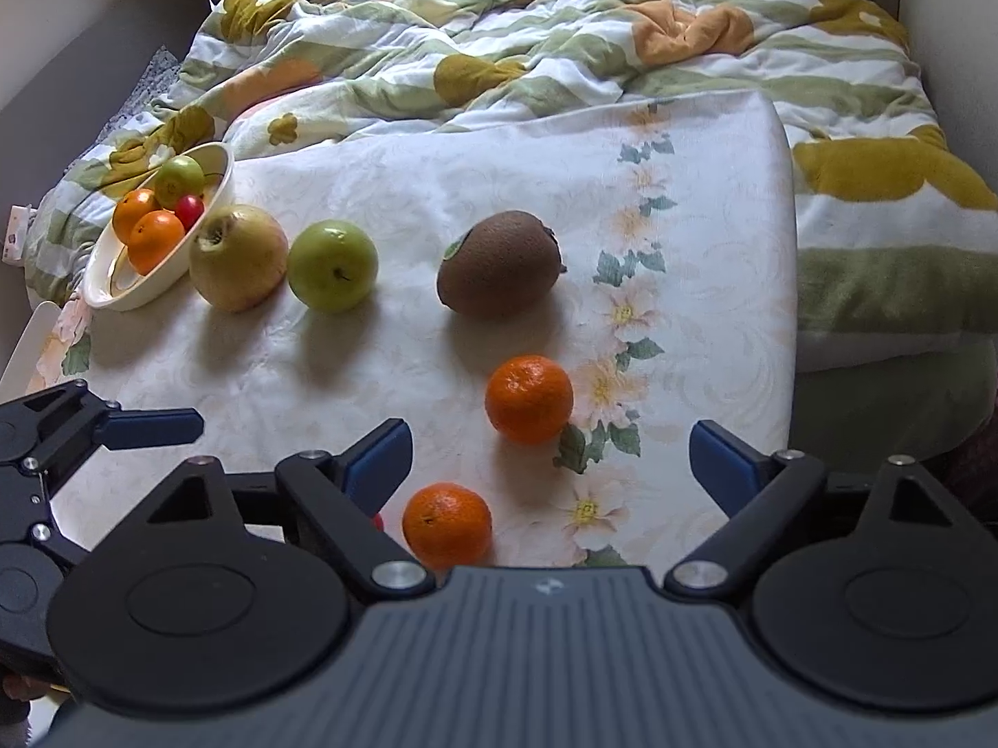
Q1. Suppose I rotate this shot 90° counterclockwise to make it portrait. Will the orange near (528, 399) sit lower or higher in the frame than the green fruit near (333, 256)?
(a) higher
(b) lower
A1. a

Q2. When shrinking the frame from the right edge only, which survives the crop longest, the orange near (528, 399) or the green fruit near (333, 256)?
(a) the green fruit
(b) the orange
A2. a

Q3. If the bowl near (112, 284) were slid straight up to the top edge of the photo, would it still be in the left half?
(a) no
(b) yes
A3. b

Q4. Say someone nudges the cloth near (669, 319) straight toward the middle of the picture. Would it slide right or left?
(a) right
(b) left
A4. b

